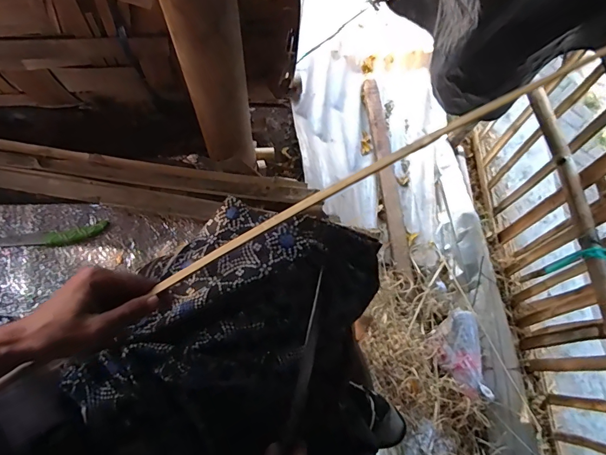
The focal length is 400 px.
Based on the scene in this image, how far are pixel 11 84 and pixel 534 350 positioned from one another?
55.08 inches

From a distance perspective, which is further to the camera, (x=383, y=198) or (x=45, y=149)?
(x=383, y=198)

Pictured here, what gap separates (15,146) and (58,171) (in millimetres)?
95

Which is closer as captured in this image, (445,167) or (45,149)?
(45,149)

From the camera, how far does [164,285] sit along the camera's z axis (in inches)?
14.72

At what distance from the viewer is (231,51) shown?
447mm

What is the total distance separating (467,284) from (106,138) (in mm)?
1038

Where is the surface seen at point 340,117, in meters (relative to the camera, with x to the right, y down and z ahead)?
(0.132, -0.392, 1.452)

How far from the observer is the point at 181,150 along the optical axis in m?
0.733

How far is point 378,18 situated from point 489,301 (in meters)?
1.013

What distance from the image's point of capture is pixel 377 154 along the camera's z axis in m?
1.408

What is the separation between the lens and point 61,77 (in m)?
0.574

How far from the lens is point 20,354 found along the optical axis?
318 millimetres

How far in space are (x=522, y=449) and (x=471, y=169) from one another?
91.0 centimetres

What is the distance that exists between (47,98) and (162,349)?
1.533 ft

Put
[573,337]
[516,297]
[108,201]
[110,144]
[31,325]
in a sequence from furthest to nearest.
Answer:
[516,297] → [573,337] → [110,144] → [108,201] → [31,325]

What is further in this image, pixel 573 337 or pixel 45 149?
pixel 573 337

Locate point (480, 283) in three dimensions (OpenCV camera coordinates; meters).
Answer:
(0.507, 0.161, 1.190)

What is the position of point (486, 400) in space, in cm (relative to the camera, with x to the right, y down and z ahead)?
(47.2, 44.6, 107.1)

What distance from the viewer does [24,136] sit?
734 millimetres

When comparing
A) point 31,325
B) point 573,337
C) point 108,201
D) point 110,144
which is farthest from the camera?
point 573,337

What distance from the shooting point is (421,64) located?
4.996 ft

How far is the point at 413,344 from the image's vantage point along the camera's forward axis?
1087mm
